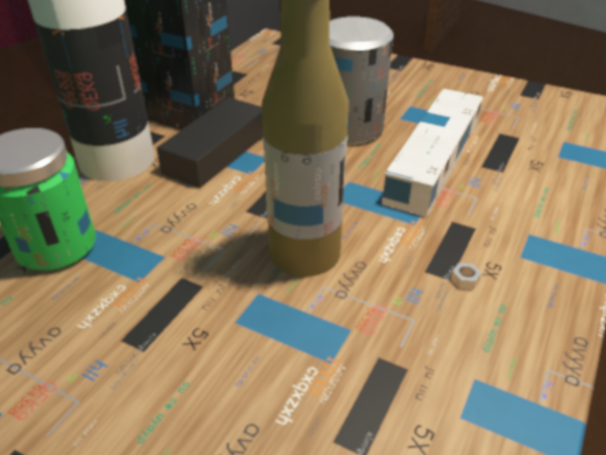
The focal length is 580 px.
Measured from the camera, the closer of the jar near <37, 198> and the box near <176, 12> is the jar.
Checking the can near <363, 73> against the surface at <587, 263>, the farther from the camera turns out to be the can near <363, 73>.
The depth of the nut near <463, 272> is 0.47 m.
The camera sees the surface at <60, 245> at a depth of 0.46 m.
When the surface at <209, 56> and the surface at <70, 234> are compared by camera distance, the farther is the surface at <209, 56>.
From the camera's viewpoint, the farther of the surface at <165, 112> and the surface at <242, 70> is the surface at <242, 70>.
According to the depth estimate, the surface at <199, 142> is 0.57 m from the camera.
